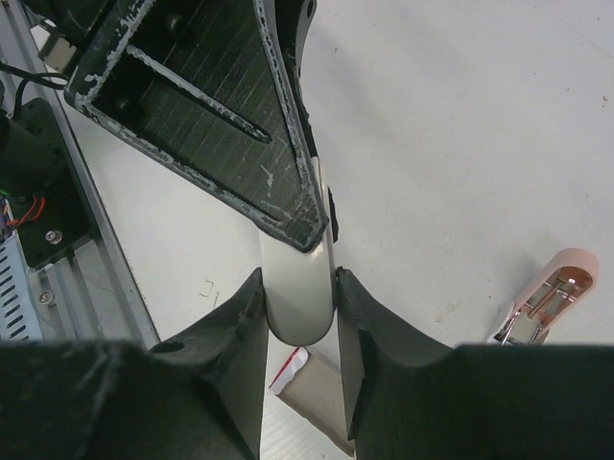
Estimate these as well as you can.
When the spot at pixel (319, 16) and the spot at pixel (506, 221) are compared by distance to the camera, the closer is the spot at pixel (506, 221).
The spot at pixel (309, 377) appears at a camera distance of 266mm.
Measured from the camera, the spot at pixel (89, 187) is 365mm away.
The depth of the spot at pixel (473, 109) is 319mm.
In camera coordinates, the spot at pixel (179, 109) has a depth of 115mm.
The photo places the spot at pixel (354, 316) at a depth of 94mm.
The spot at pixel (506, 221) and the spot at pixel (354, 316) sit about 235mm from each other.
